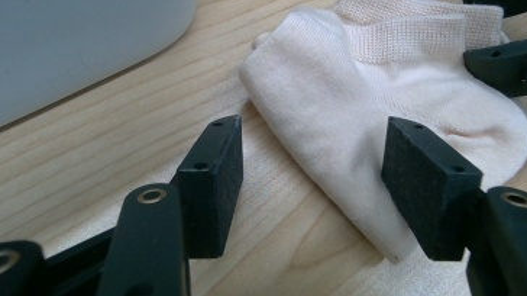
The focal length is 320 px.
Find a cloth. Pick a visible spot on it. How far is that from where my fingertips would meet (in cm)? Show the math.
Where the fingertips would meet: at (310, 144), depth ≈ 11.4 cm
Cloth: at (356, 63), depth ≈ 11.1 cm
Forward = object depth - fingertip depth = 11.1 - 11.4 = -0.3 cm
Right of the fingertips ≈ 1.6 cm
Down from the fingertips ≈ -2.9 cm
Straight-line distance = sqrt(forward^2 + right^2 + down^2) = sqrt((-0.3)^2 + 1.6^2 + (-2.9)^2) = 3.3 cm
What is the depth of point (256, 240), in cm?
9.9
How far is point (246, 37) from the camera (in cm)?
14.2
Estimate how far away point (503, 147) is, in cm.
10.0
